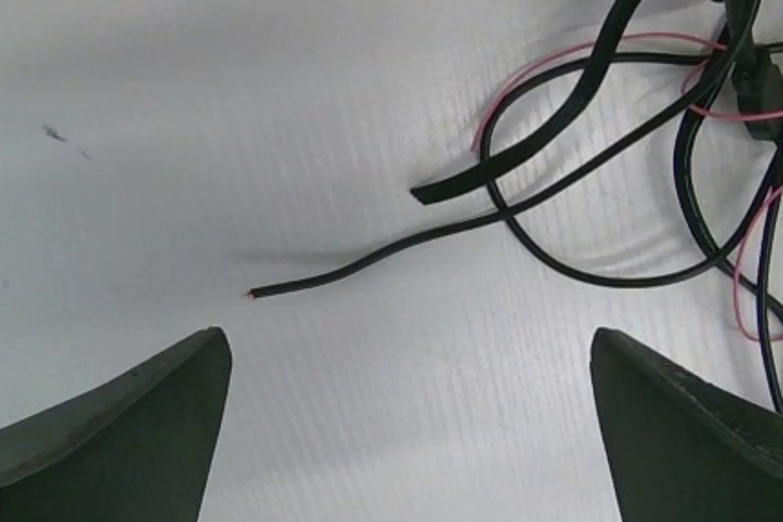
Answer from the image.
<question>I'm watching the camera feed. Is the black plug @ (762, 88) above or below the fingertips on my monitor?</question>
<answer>above</answer>
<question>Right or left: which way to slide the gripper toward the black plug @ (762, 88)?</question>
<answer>right</answer>
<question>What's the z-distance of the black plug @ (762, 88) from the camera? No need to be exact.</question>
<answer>9 inches</answer>
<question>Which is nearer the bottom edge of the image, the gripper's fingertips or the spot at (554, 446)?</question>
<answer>the spot at (554, 446)</answer>
